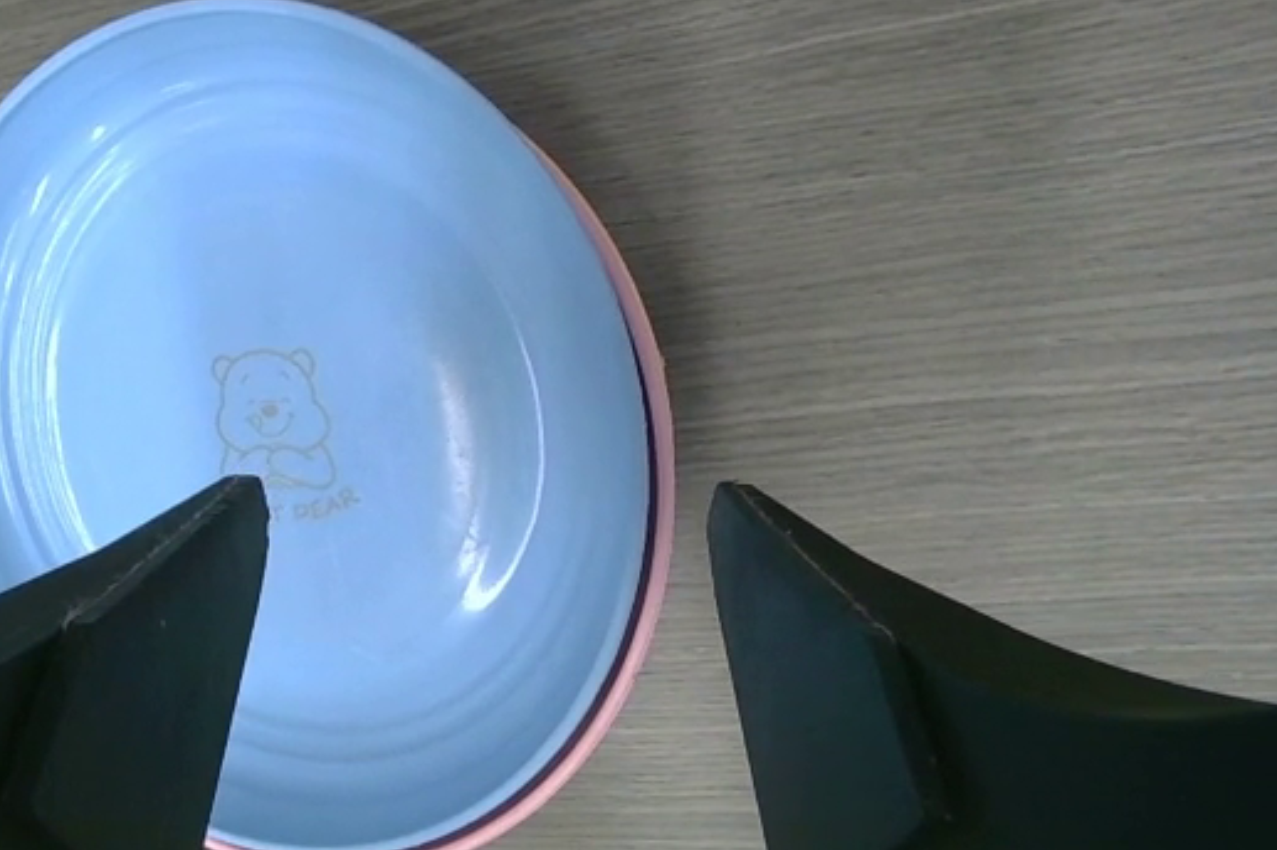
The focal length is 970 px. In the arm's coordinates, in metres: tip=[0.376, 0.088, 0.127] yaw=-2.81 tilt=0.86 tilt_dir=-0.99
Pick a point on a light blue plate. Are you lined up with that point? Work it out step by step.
Light blue plate: pixel (240, 238)
Going straight down, the gripper lands at: (567, 452)
Gap right in the image ≈ -0.082 m
Gap up in the image ≈ 0.048 m
Image right, in the arm's axes = (cos(yaw), sin(yaw)) = (cos(-2.81), sin(-2.81)) = (-0.946, -0.326)
Image up, in the arm's axes = (-sin(yaw), cos(yaw)) = (0.326, -0.946)
Move = gap right × image right + gap up × image up = -0.082 × (-0.946, -0.326) + 0.048 × (0.326, -0.946) = (0.093, -0.019) m
Target = tip + move = (0.376, 0.088) + (0.093, -0.019) = (0.469, 0.069) m
Length of the move = √(0.093² + (-0.019)²) = 0.095 m
Lined up (within 0.02 m)? 0.095 ≥ 0.02, so no
